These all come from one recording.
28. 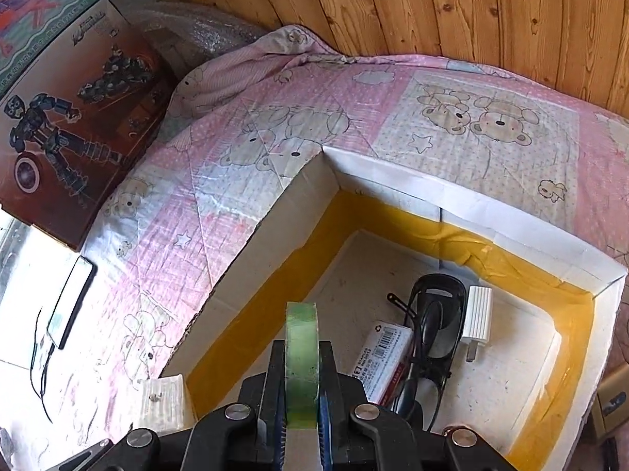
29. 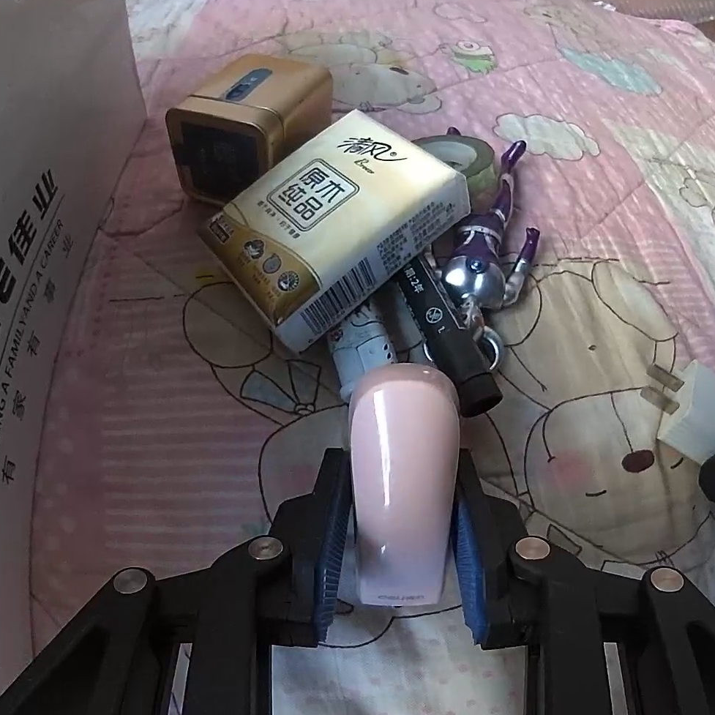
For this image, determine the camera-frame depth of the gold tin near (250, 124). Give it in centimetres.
Estimated at 13.1 cm.
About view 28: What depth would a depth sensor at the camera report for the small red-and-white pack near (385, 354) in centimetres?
The small red-and-white pack near (385, 354) sits about 23.4 cm away.
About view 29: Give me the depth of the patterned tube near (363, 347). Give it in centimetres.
About 13.8 cm from the camera.
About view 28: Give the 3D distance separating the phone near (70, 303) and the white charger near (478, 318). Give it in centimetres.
61.6 cm or so.
